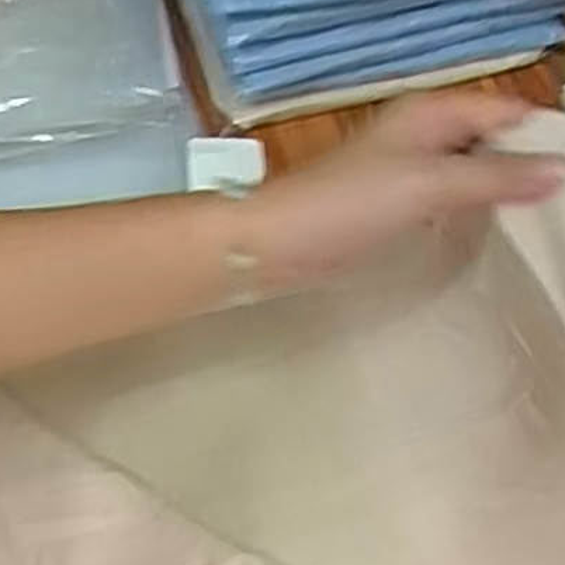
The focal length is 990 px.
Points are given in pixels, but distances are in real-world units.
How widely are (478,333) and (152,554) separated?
18.2 centimetres

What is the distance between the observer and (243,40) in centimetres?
56.2

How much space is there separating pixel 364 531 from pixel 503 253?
0.474 feet

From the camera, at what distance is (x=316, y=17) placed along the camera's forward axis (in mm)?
566

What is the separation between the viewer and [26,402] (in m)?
0.51

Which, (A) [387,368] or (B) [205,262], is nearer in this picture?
(B) [205,262]

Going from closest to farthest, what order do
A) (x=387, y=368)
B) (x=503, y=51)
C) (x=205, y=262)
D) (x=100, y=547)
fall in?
(x=205, y=262) → (x=100, y=547) → (x=387, y=368) → (x=503, y=51)

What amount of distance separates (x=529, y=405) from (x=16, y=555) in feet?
0.80

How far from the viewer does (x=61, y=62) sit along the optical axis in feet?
1.92

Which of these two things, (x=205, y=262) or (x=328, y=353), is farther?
(x=328, y=353)

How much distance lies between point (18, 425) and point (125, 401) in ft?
0.18

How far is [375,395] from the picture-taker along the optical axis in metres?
0.52

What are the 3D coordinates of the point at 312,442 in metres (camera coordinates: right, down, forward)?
(0.014, 0.080, 0.508)

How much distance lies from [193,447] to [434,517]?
12.1 cm

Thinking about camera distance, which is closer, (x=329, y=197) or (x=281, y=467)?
(x=329, y=197)

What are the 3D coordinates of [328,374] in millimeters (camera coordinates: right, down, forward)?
(23, 48, 527)

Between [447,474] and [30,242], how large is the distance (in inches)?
9.09

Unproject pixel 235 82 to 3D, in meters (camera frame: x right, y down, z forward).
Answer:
(-0.029, -0.121, 0.594)

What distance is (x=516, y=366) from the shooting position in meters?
0.45

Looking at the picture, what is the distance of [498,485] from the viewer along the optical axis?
0.46 metres

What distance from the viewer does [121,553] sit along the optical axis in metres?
0.46

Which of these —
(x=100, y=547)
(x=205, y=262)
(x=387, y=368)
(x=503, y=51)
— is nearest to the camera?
(x=205, y=262)

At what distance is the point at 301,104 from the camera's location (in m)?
0.63
